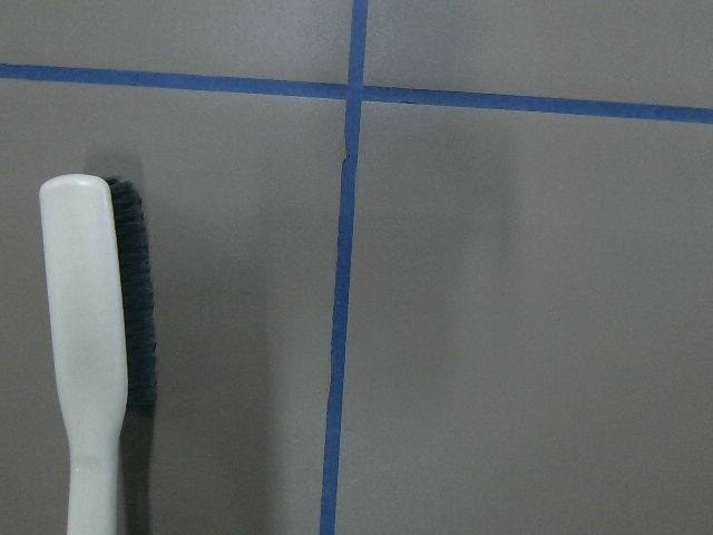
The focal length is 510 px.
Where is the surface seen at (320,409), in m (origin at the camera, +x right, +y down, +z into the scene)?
(-0.025, 0.096, 0.345)

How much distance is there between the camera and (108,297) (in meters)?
0.312

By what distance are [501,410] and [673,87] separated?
248 mm

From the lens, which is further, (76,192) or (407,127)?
(407,127)

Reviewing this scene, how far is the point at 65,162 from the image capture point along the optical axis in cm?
34.0

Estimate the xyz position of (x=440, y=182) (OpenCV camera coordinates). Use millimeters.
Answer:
(56, -56, 346)

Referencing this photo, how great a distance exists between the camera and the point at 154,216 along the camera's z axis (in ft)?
1.122

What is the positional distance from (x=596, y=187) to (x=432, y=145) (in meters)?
0.115

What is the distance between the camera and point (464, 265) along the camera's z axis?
347 mm

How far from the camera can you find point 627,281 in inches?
13.76

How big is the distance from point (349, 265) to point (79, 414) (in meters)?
0.190

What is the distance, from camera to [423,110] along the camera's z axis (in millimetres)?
345

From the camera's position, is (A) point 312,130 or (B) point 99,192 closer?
(B) point 99,192

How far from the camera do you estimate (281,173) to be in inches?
13.52

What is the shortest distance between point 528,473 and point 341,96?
28.3cm

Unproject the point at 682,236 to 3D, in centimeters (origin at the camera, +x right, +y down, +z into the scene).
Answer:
(22.1, -2.0, 35.0)

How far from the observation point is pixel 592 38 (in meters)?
0.347

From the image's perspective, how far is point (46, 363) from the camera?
34.1cm

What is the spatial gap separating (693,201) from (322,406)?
0.944 feet

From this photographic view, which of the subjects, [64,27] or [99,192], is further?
[64,27]

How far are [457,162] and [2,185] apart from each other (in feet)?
0.991
